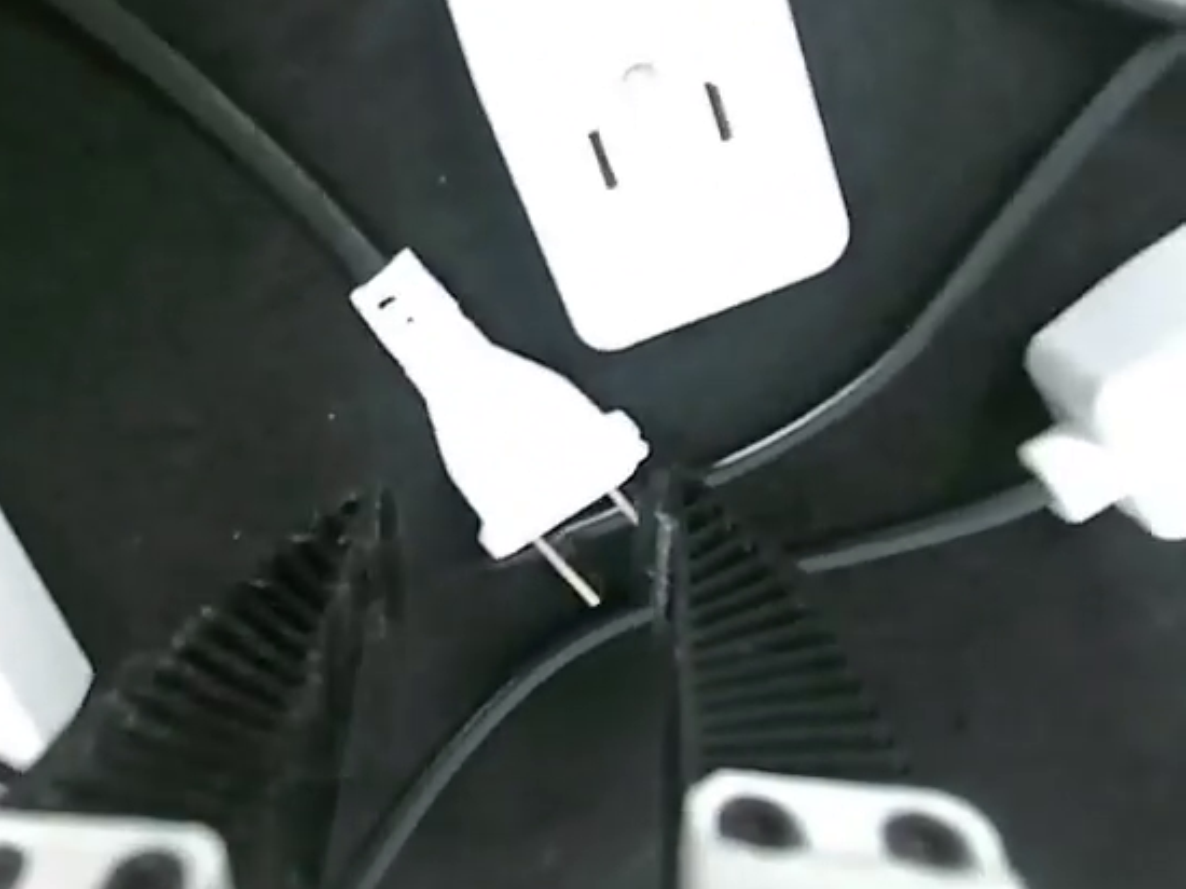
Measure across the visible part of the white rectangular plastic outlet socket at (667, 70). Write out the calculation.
True size ≈ 3.3 cm
Opposite edges: (491, 127), (793, 30)
Apparent size = √((793 − 491)² + (127 − 30)²) = 317 px
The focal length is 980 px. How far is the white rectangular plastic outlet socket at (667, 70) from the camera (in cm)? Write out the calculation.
Depth = focal length × true size / apparent size = 980 × 3.3 / 317 = 10.2 cm
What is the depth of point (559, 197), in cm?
10.5
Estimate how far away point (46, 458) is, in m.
0.138
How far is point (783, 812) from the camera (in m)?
0.076
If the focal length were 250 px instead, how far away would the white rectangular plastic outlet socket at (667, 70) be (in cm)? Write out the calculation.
Depth = focal length × true size / apparent size = 250 × 3.3 / 317 = 2.6 cm
